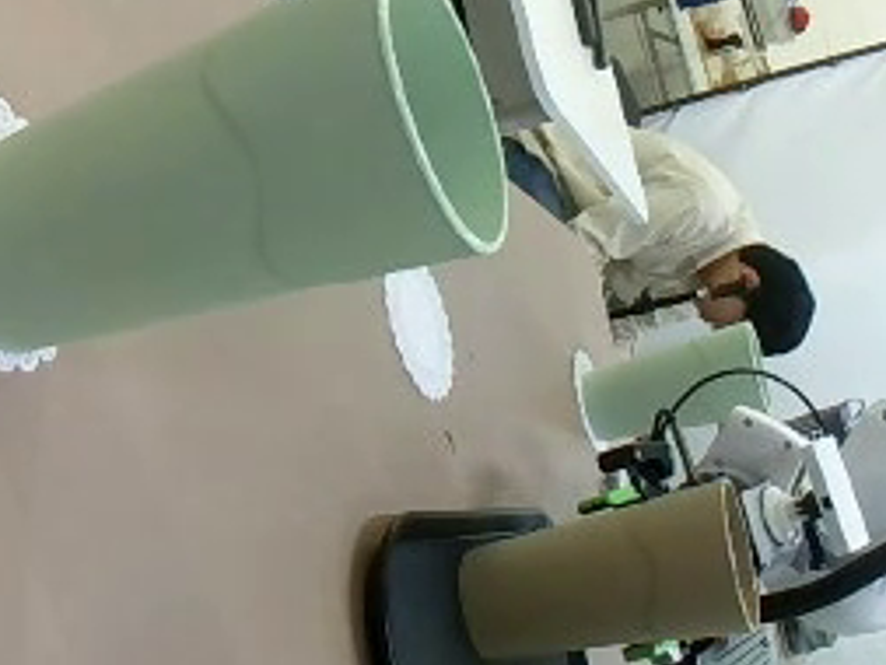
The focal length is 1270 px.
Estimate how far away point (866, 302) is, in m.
3.530
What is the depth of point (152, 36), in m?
0.523
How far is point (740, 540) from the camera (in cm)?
66.7
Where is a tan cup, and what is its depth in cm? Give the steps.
Location: (653, 568)
Edges: (594, 517), (619, 644)
Span in the image = sqrt((619 - 594)^2 + (644 - 517)^2) = 129 px
Actual span ≈ 7.1 cm
Distance from the camera = focal length * actual span / span in the image = 1270 * 7.1 / 129 = 69.9 cm
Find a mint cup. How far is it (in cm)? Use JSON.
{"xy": [320, 145], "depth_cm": 30.6}
